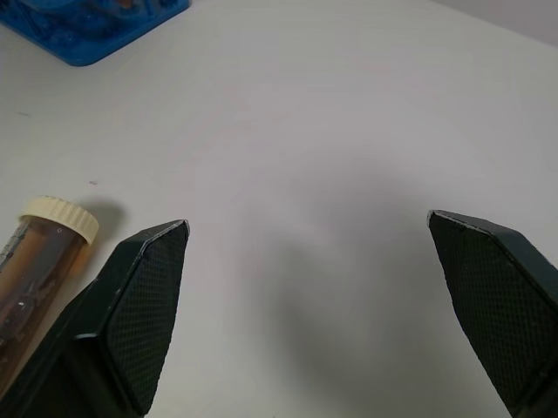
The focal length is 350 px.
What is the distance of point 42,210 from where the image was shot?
0.537 ft

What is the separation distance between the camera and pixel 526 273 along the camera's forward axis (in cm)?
6.3

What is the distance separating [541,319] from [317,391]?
3.69 inches

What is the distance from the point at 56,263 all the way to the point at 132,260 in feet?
0.396

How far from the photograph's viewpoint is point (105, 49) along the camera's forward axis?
284 millimetres

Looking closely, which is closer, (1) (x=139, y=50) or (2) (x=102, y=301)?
(2) (x=102, y=301)

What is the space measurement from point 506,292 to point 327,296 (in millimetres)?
99

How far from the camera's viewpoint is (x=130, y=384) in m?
0.063

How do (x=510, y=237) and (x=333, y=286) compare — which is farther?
(x=333, y=286)

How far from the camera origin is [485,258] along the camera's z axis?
74mm

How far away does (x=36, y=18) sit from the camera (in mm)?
257

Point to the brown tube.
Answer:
(39, 252)

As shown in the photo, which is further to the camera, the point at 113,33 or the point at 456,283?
the point at 113,33

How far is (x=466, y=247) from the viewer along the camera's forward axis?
8.1cm

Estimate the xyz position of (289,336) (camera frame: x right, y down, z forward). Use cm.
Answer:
(0.8, 5.6, 15.0)

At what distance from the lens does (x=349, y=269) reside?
168 millimetres

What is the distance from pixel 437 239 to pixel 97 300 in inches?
3.36

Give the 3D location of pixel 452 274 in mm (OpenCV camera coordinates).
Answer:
(46, 17, 88)
